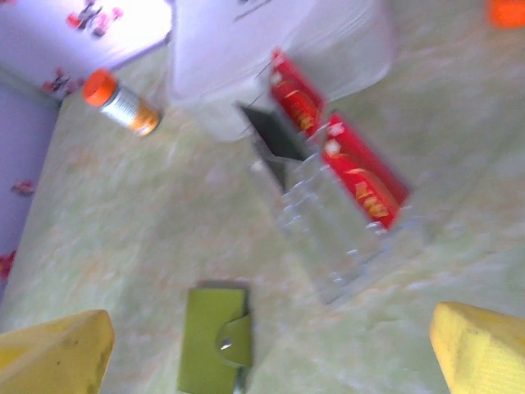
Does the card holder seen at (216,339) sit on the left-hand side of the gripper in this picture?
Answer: Yes
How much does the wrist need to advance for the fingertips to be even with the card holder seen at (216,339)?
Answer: 6.5 in
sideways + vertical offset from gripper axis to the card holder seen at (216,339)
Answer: 2.0 in left / 7.7 in down
